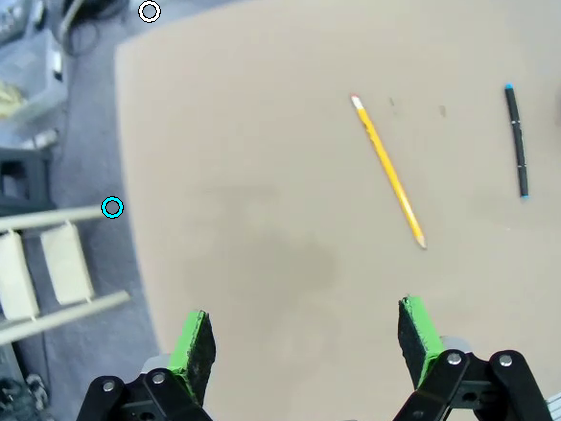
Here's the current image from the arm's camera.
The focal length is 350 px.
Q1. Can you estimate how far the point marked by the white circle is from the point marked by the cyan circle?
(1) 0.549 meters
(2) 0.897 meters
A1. 2

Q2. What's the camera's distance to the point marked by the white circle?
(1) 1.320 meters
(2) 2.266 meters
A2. 1

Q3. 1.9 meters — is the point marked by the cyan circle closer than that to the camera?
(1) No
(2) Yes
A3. 2

